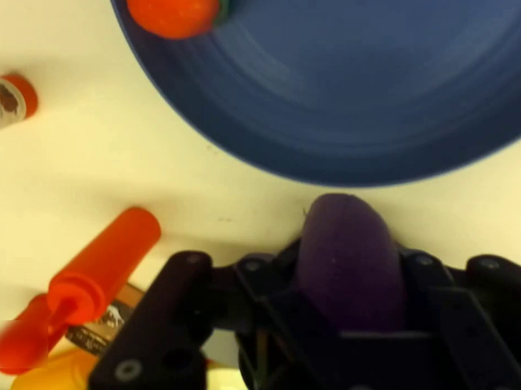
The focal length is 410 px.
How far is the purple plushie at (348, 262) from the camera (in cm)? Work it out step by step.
Real size ≈ 3.1 cm
Endpoints: (297, 261), (399, 263)
Size in pixels = √((399 − 297)² + (263 − 261)²) = 102 px
Depth = focal length × real size / size in pixels = 410 × 3.1 / 102 = 12.5 cm
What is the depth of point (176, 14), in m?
0.195
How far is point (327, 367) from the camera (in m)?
0.077
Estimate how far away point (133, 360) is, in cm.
8.6
